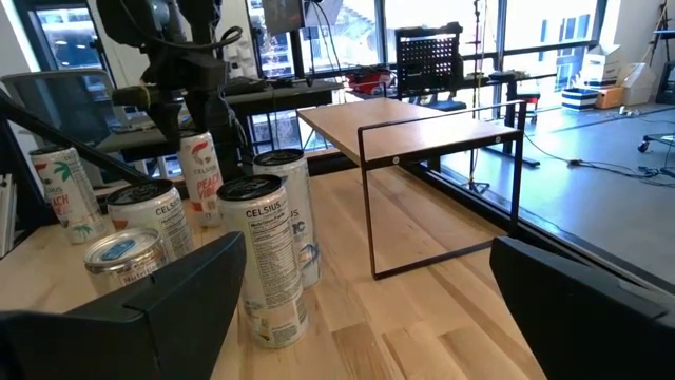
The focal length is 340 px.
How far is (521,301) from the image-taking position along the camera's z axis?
94mm

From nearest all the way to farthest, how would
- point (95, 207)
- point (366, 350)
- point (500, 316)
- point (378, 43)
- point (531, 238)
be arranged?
point (366, 350), point (500, 316), point (531, 238), point (95, 207), point (378, 43)

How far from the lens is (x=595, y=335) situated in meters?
0.072

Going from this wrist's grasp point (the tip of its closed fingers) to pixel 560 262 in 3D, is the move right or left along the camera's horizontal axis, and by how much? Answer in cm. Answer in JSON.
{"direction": "right", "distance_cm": 4.5}

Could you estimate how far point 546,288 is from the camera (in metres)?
0.085

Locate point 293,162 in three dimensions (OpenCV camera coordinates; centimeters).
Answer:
(-5.1, -2.8, 34.5)

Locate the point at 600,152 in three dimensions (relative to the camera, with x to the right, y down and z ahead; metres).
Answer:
(2.406, -0.353, 3.172)

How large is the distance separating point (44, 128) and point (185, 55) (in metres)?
0.384

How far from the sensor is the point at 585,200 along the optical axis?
2363mm

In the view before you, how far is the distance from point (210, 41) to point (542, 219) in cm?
228.0

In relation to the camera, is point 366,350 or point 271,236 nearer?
point 271,236

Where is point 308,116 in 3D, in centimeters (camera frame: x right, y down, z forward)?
(-6.5, -13.4, 62.4)

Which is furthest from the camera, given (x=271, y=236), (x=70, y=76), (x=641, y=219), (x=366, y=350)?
(x=641, y=219)

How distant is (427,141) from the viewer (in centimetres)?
38.5

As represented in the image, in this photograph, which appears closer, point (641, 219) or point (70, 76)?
point (70, 76)

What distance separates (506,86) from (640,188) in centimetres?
128.2

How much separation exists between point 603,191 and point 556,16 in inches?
123.38

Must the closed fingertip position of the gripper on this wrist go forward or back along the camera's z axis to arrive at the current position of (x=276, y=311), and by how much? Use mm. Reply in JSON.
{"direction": "forward", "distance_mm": 195}

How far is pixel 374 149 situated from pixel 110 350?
1.132 ft

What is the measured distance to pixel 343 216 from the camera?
0.568 meters

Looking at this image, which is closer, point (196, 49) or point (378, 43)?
point (196, 49)

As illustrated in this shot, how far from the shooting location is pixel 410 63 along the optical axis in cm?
231.3

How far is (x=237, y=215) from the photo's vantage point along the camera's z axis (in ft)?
0.868

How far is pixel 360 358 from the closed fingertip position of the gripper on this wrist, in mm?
234

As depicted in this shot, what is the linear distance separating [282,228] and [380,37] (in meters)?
3.678

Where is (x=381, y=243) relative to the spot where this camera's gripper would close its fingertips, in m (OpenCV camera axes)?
(0.041, 0.055, 0.368)

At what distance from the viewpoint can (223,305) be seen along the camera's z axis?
8.6cm
